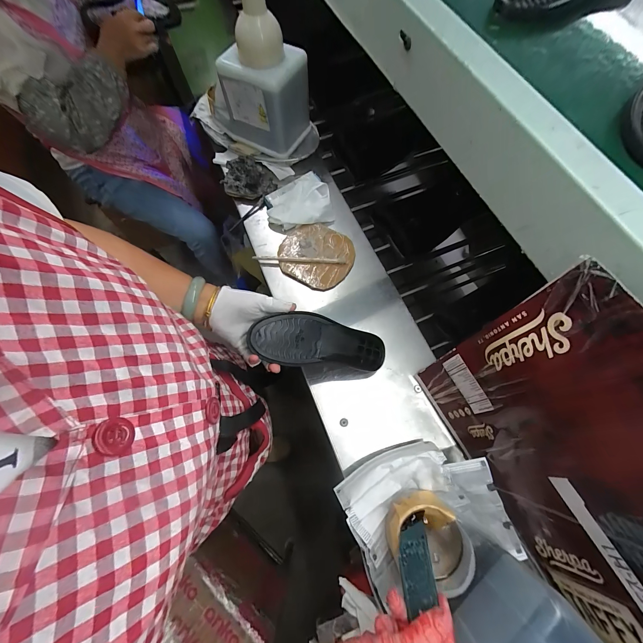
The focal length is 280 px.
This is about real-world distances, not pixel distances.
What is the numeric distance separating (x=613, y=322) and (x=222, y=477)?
1.407ft

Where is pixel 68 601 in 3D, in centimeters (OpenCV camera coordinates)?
(-13.1, 14.4, 14.2)

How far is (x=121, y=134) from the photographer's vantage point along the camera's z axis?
2.783 ft

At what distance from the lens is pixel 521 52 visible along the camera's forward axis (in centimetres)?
31.3

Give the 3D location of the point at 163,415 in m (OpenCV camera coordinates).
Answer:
(-0.120, 0.071, 0.209)

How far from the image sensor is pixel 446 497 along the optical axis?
40.5 cm

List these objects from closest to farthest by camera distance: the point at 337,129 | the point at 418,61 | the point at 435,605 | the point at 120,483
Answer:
the point at 120,483 → the point at 435,605 → the point at 418,61 → the point at 337,129

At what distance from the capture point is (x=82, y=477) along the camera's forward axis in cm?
16.4

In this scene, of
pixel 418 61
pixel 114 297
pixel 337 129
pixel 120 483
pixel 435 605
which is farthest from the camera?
pixel 337 129

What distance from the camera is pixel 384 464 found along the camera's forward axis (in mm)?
415

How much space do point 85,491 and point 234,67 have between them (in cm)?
72.6

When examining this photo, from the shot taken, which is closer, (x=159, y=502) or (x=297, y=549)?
(x=159, y=502)

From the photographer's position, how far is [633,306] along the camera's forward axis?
8.03 inches

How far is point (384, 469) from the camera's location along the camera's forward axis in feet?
1.354

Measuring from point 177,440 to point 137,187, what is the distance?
38.93 inches

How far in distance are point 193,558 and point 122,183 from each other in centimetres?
105.5

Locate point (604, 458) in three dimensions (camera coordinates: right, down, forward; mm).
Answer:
(256, 124, 250)

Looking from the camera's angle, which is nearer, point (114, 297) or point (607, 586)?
point (114, 297)

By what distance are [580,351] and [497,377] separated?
3.84 inches

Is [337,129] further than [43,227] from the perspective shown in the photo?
Yes

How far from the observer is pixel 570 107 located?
0.273m

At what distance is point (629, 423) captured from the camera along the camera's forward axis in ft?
0.744

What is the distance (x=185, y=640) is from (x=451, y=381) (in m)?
0.711
